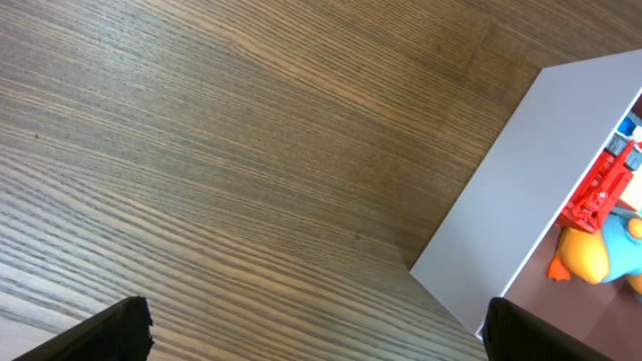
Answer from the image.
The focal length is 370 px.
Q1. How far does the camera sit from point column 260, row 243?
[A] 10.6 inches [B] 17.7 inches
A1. A

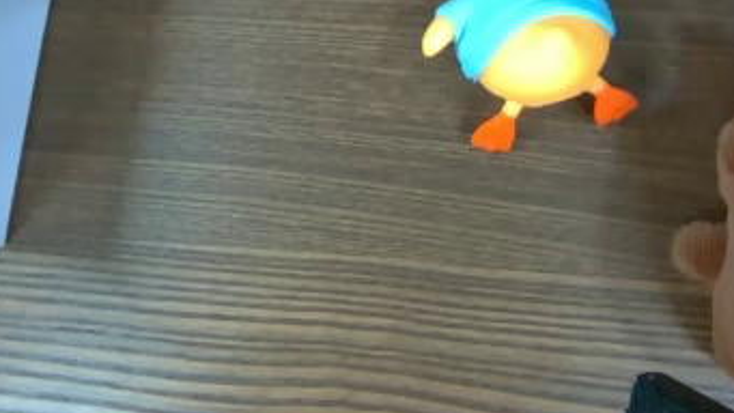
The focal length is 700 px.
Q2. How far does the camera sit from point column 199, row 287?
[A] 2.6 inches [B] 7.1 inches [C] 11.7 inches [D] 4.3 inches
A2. C

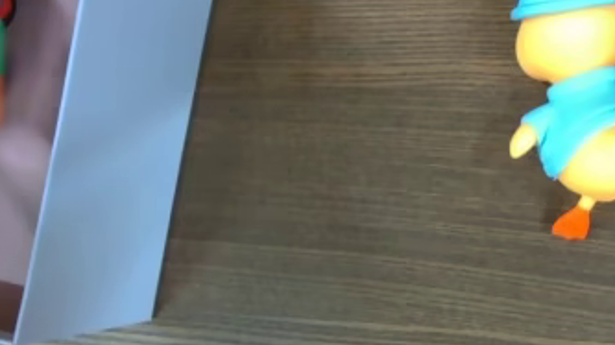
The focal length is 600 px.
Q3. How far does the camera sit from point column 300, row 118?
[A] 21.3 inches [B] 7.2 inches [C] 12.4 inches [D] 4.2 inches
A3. C

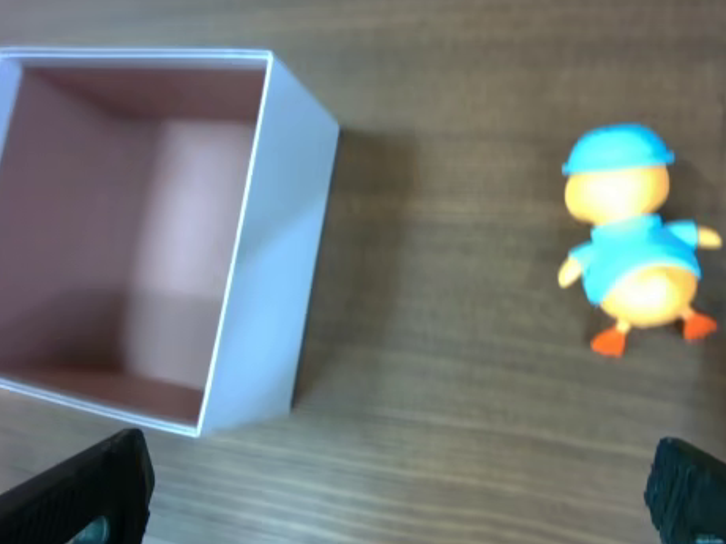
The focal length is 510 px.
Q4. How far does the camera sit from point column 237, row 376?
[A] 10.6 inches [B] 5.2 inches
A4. A

